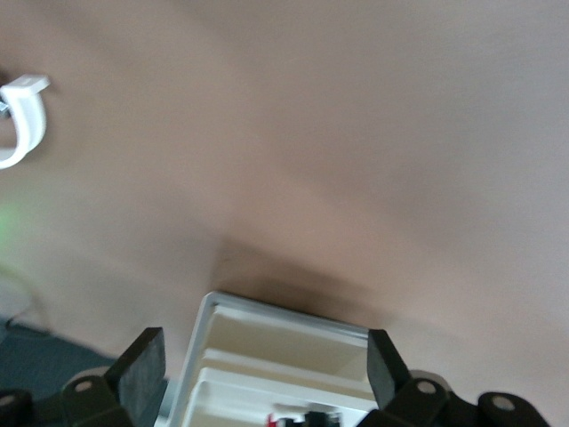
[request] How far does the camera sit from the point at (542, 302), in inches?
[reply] 17.1
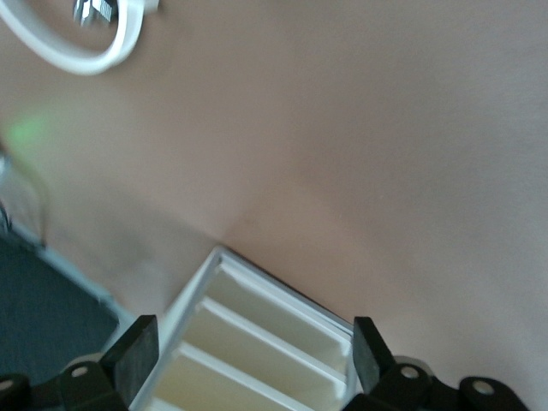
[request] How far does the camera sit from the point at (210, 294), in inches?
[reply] 19.2
